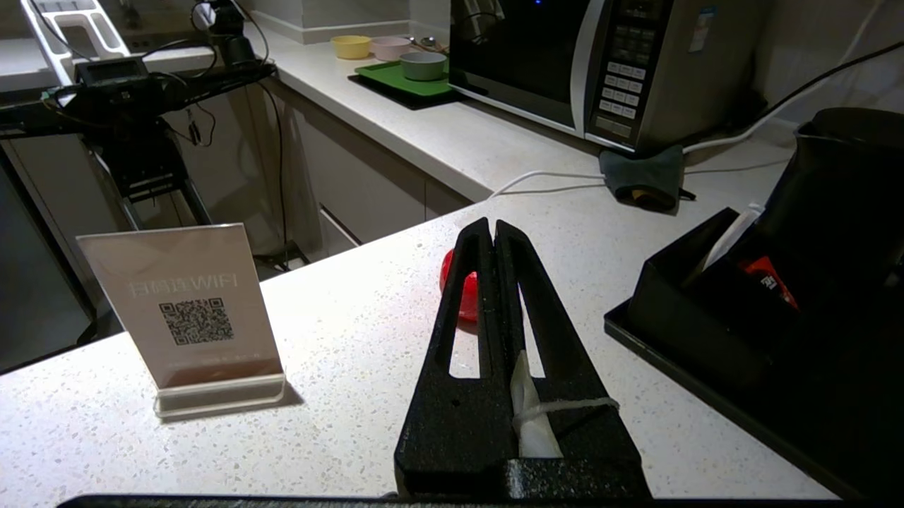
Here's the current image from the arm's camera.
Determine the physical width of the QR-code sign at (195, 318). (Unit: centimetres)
4.3 cm

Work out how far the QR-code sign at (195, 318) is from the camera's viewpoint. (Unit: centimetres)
34.5 cm

